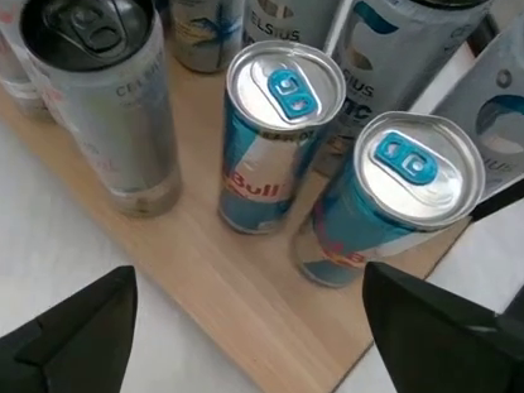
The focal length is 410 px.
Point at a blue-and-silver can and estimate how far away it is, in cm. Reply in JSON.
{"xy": [285, 87], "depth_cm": 18.0}
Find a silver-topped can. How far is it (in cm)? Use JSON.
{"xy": [404, 190], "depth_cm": 16.2}
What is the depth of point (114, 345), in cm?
8.7
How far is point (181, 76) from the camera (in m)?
0.342
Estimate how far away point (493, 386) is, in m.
0.064
